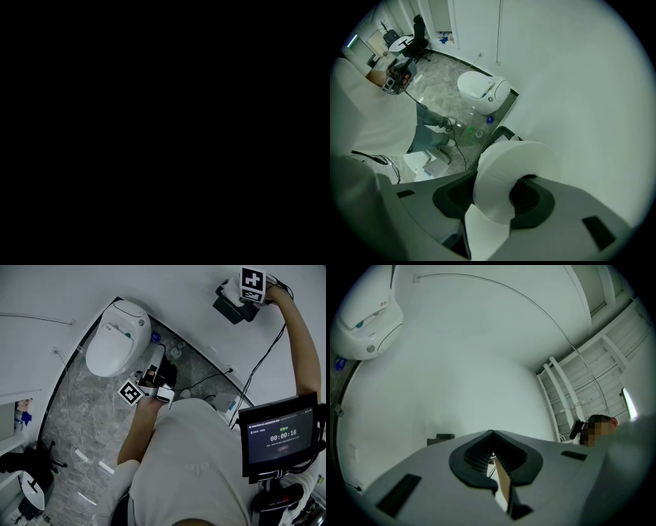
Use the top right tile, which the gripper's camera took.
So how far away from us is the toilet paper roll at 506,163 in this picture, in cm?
Somewhere near 7 centimeters.
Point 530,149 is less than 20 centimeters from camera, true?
yes
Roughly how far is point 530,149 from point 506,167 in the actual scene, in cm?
About 3 centimeters, straight-line.
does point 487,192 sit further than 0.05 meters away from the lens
yes
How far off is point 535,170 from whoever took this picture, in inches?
It's 3 inches away.
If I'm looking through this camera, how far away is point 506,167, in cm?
7 centimeters or so.
